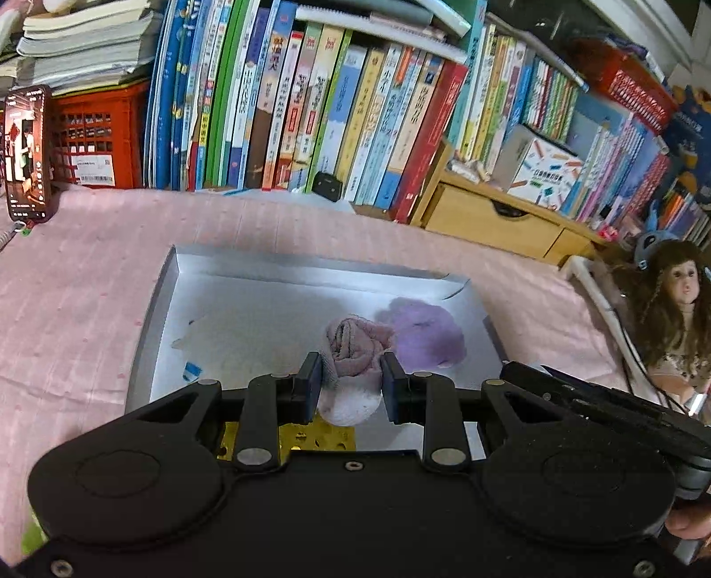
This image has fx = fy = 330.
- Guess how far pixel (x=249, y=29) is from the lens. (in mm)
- ~271 mm
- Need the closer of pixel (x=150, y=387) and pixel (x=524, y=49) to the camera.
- pixel (x=150, y=387)
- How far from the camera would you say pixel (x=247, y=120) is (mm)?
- ~353 mm
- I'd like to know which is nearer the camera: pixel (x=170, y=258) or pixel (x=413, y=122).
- pixel (x=170, y=258)
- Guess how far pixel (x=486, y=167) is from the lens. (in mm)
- ~466 mm
